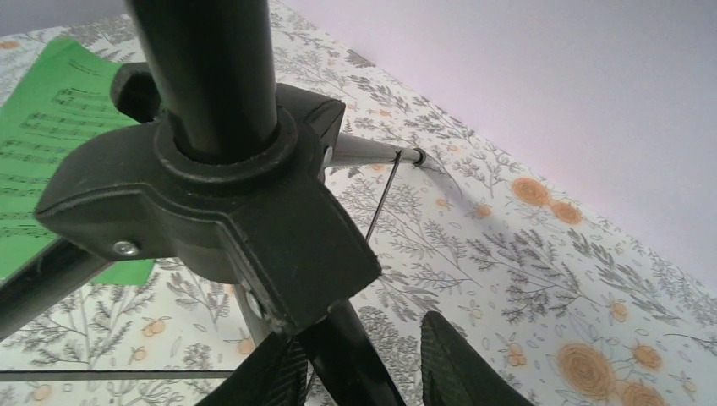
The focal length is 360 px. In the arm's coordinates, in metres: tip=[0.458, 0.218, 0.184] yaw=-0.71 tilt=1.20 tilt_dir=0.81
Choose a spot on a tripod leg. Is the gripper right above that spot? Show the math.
Tripod leg: pixel (63, 266)
Where the gripper would land: (367, 335)
Offset right in the image ≈ -0.087 m
Offset up in the image ≈ 0.016 m
Image right, in the arm's axes = (cos(yaw), sin(yaw)) = (cos(-0.71), sin(-0.71)) = (0.758, -0.652)
Image up, in the arm's axes = (-sin(yaw), cos(yaw)) = (0.652, 0.758)
Move = offset right · image right + offset up · image up = -0.087 · (0.758, -0.652) + 0.016 · (0.652, 0.758) = (-0.056, 0.069) m
Target = tip + move = (0.458, 0.218) + (-0.056, 0.069) = (0.402, 0.287) m
Distance to move = √((-0.056)² + 0.069²) = 0.089 m
Lined up (within 0.02 m)? 0.089 ≥ 0.02, so no
